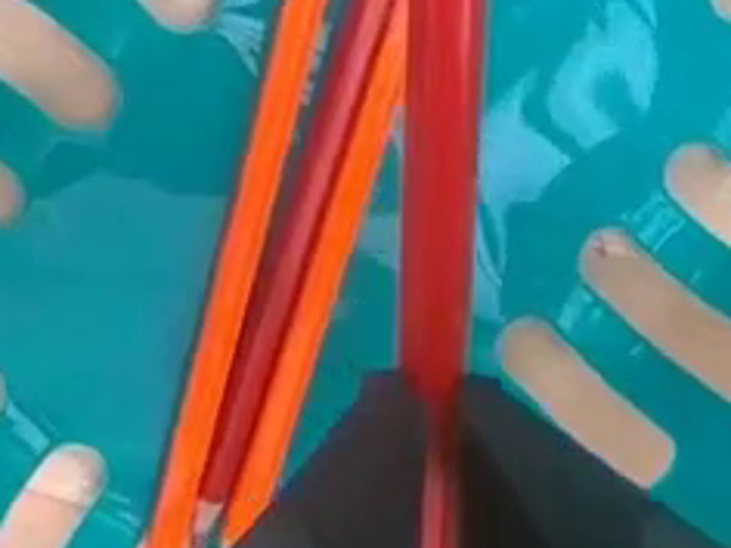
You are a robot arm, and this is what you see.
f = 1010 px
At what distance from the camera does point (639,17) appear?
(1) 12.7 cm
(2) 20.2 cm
(2)
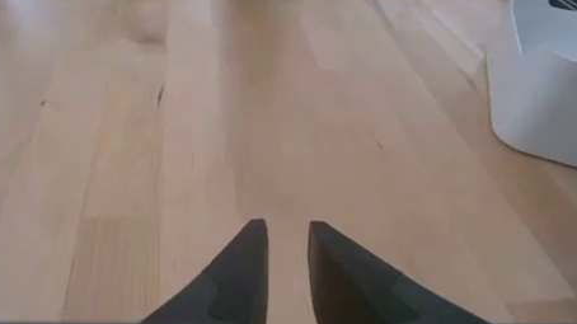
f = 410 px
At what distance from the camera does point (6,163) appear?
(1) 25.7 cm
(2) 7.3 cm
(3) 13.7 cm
(1)
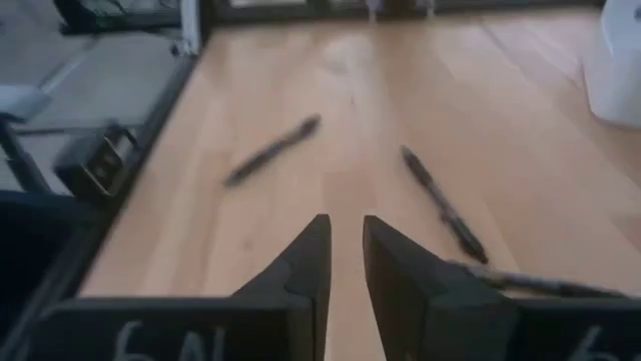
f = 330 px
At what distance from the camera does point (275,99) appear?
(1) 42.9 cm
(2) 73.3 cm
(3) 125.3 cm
(1)
